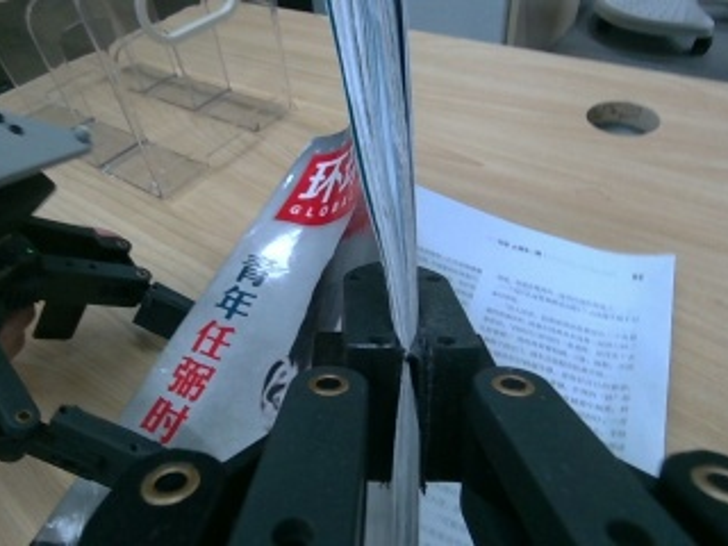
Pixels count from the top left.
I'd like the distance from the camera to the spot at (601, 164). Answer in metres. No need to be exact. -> I'd estimate 0.33 metres.
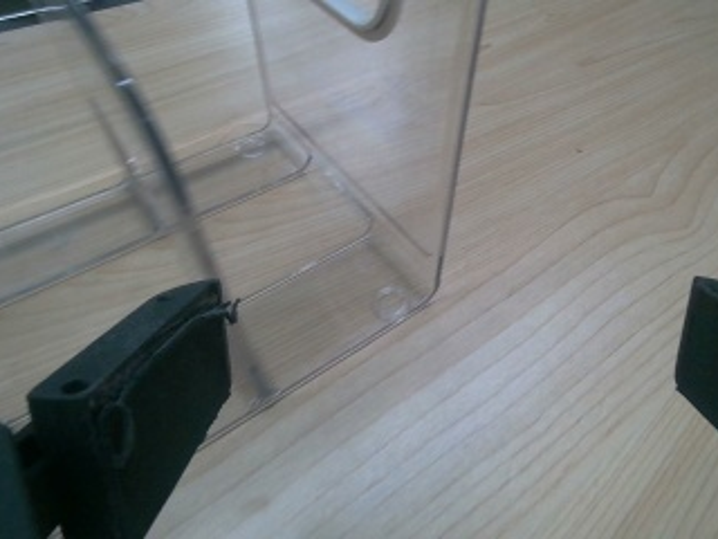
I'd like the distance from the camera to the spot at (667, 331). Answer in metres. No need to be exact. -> I'd estimate 0.19 metres.
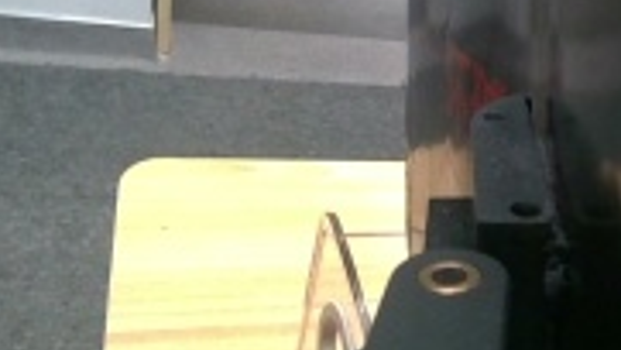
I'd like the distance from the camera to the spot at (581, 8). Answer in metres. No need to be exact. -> I'd estimate 0.08 metres.
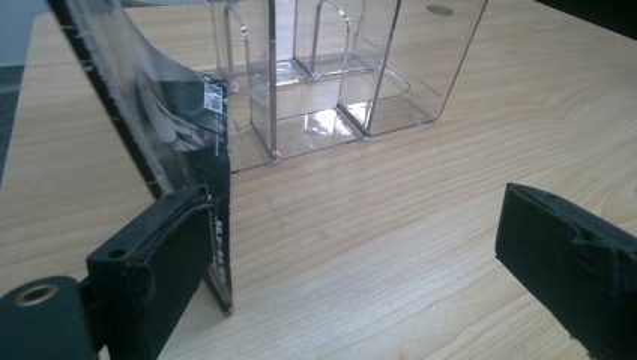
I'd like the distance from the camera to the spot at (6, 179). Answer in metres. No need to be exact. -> I'd estimate 0.20 metres.
